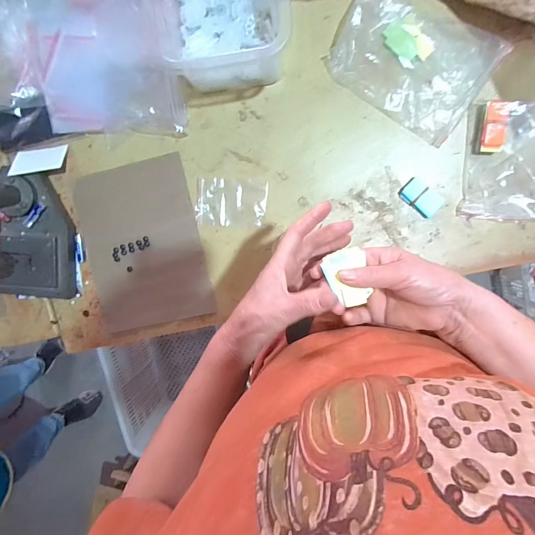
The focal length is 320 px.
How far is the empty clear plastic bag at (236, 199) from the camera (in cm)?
54.5
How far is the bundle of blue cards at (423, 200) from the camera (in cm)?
50.5
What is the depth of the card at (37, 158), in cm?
54.4
